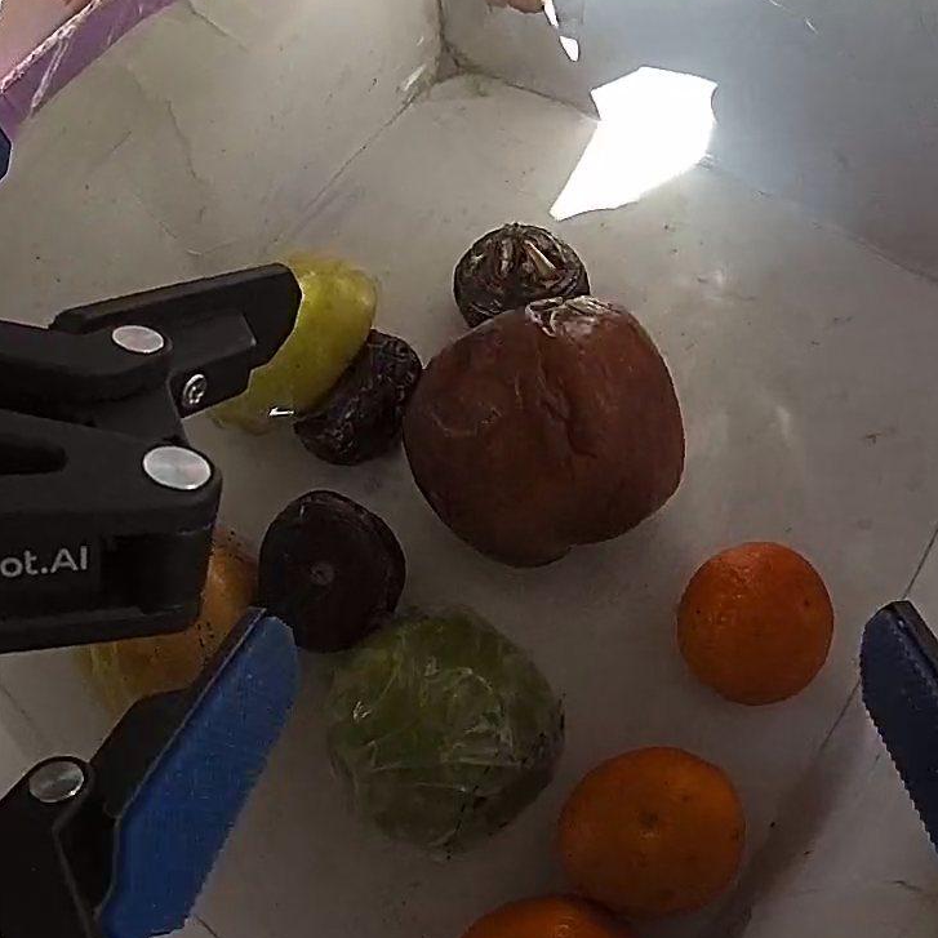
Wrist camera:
the large brown wrinkled fruit at pixel [546, 436] physical width:
64 mm
camera-to-green wrapped fruit at pixel [445, 727] distance:
164 mm
the yellow-green fruit at pixel [320, 327] camera distance:
208 mm
the large brown wrinkled fruit at pixel [546, 436] camera distance:
172 mm
